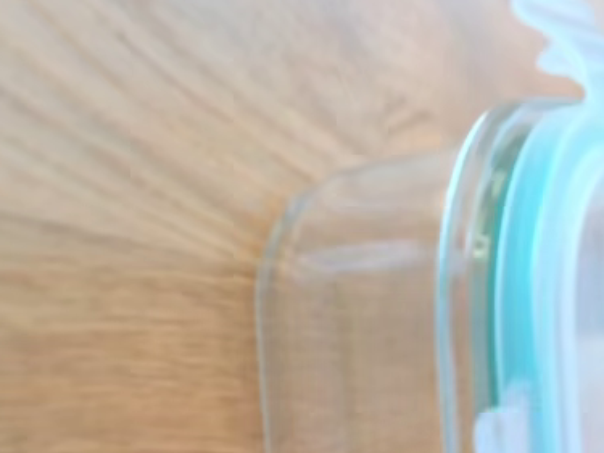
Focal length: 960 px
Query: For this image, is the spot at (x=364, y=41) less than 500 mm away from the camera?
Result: Yes
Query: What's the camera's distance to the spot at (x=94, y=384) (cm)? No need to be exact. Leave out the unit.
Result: 15
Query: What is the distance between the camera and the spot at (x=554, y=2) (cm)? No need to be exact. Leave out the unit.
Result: 35
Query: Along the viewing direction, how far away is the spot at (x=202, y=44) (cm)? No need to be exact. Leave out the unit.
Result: 18
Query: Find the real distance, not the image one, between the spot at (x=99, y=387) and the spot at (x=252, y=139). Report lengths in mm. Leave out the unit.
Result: 60
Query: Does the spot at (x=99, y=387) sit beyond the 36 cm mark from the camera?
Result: No
